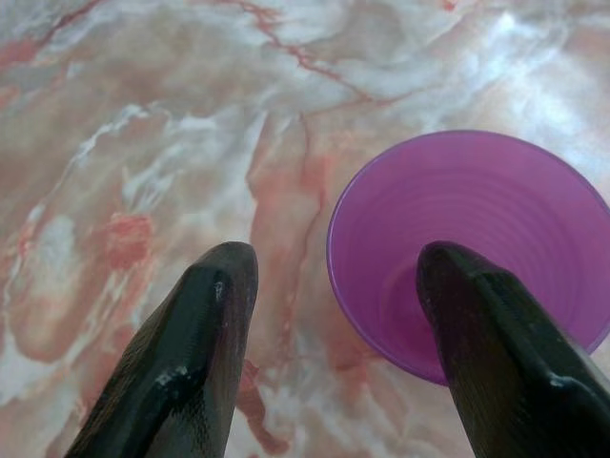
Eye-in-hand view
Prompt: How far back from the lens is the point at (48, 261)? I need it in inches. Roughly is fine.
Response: Approximately 10 inches.

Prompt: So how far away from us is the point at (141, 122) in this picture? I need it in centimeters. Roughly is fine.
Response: 29 centimeters.

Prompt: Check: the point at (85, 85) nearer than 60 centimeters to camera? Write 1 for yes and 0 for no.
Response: 1

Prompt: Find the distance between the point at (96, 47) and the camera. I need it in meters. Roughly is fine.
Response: I'd estimate 0.35 meters.

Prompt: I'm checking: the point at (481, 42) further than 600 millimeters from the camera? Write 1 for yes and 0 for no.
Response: 0

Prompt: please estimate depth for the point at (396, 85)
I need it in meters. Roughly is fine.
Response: 0.25 meters from the camera.

